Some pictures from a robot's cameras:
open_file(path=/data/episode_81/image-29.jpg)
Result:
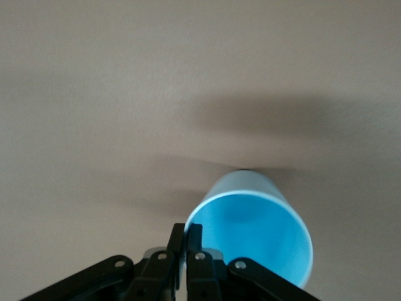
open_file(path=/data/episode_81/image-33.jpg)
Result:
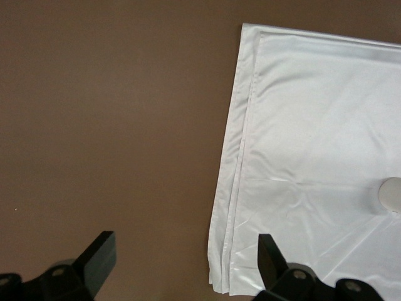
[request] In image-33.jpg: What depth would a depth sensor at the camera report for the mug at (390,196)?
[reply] That's 61.0 cm.
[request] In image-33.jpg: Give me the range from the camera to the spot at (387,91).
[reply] Around 59.0 cm.
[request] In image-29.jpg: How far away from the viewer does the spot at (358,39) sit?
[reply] The camera is 18.4 cm from the spot at (358,39).
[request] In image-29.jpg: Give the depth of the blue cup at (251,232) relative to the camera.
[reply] It's 21.3 cm away.
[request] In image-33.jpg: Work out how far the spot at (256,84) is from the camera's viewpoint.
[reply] 59.0 cm or so.
